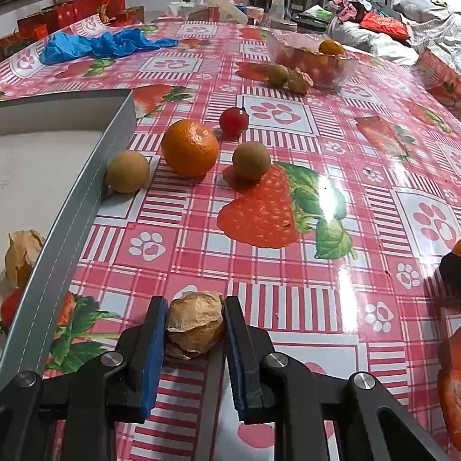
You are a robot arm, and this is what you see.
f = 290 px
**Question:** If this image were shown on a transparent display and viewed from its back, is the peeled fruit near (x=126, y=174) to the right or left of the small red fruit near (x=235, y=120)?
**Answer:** right

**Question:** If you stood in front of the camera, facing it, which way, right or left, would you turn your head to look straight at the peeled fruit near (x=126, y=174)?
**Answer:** right

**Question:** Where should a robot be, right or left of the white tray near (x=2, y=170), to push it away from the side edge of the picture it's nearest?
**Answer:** left

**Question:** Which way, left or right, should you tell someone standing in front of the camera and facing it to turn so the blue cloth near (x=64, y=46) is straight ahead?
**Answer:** right

